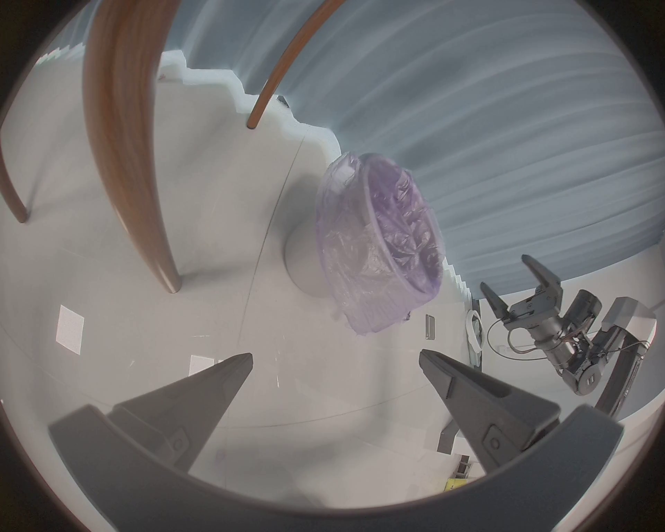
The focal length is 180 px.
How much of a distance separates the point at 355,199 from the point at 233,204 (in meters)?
0.269

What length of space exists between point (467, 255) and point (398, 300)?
43.47 inches

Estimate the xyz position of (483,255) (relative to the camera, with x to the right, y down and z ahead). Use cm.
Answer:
(95.0, -7.5, 93.0)

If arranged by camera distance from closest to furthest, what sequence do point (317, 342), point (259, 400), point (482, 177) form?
point (259, 400), point (317, 342), point (482, 177)

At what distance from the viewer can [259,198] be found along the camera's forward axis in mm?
359

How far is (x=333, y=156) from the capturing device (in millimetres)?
561

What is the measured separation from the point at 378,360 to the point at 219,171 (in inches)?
24.74

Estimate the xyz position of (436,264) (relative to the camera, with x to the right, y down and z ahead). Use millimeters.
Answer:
(189, -5, 299)

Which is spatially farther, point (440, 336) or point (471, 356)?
point (471, 356)

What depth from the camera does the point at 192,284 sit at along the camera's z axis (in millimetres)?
244

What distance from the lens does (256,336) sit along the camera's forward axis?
0.295m

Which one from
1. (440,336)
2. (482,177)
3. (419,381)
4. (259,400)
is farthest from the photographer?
(440,336)

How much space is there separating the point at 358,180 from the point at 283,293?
0.261 m

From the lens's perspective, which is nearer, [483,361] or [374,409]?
[374,409]

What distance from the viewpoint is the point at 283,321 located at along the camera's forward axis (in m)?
0.338

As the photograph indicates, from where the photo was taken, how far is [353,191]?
0.572 feet

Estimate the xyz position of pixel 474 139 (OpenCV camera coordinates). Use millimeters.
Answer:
(437, -395, 387)

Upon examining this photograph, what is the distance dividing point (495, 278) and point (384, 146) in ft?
4.571

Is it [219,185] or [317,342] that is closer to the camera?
[219,185]

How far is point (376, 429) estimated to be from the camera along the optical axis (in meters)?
0.418

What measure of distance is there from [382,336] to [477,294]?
169.1 cm

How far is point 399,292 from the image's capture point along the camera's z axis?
7.61 inches

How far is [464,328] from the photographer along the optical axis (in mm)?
1296
